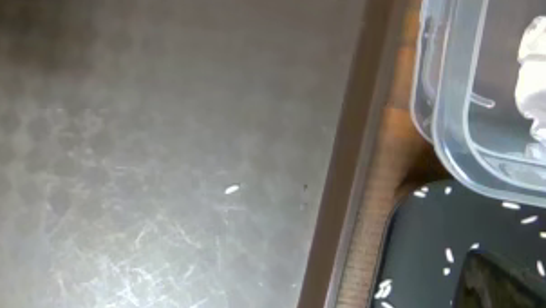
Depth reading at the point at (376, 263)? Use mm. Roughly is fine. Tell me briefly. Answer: About 286 mm.
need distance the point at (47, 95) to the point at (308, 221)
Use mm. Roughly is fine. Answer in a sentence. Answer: The distance is about 142 mm.
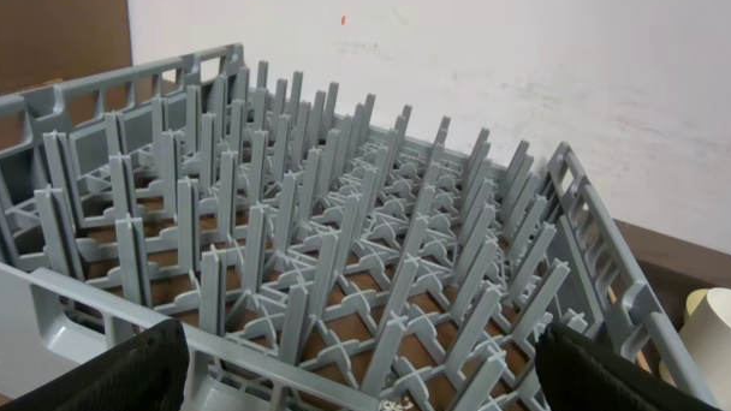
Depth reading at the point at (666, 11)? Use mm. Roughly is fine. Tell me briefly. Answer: About 465 mm.
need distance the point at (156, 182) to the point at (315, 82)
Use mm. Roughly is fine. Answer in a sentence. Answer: The distance is about 305 mm.
